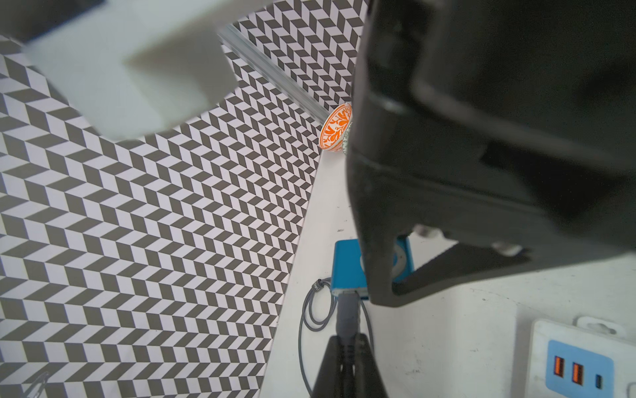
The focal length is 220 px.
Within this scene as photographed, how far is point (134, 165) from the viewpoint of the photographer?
39.7 cm

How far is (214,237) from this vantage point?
47.0 centimetres

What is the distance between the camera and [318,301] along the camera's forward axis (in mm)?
436

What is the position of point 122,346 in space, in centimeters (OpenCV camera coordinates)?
(-35.6, 20.2, 36.5)

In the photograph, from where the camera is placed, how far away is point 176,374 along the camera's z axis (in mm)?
406

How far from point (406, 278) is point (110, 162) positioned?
20.19 inches

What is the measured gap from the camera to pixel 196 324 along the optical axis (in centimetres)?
43.4

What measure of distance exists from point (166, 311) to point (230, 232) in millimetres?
172

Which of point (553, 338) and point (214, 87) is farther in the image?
point (553, 338)

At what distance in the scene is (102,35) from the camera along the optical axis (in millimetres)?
41

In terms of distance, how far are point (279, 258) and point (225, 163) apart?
243 mm

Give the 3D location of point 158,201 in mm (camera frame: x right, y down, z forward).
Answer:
(-334, -21, 413)

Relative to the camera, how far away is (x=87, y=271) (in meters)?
0.349

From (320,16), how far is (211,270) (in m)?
0.546

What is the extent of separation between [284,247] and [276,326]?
176mm

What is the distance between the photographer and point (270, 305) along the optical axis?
53.4 centimetres

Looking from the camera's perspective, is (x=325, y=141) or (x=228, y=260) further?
(x=325, y=141)

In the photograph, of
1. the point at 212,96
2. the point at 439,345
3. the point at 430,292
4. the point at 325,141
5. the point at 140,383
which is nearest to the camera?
the point at 212,96

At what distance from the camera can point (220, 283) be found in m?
0.468

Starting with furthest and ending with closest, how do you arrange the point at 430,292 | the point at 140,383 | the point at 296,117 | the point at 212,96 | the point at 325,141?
the point at 296,117 > the point at 325,141 > the point at 140,383 > the point at 430,292 > the point at 212,96

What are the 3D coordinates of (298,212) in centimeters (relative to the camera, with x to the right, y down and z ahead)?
(-10.6, -0.4, 60.8)

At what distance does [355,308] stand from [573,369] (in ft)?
0.640

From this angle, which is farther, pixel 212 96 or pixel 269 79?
pixel 269 79
